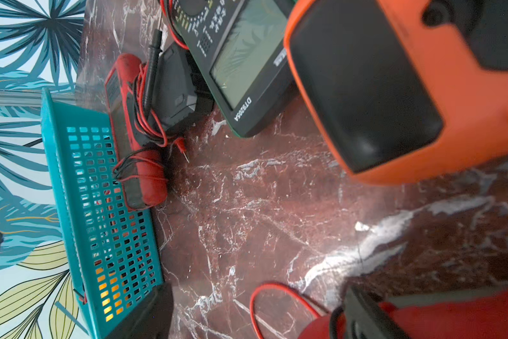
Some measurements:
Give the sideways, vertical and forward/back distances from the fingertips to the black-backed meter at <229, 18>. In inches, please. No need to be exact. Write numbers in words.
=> One inch left, then four inches up, then four inches forward.
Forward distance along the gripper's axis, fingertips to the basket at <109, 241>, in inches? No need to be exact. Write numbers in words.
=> Seven inches.
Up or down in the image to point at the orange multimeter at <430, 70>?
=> Up.
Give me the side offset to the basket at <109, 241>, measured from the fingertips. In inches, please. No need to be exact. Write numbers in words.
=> Eight inches left.
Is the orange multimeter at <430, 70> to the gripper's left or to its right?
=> Right.
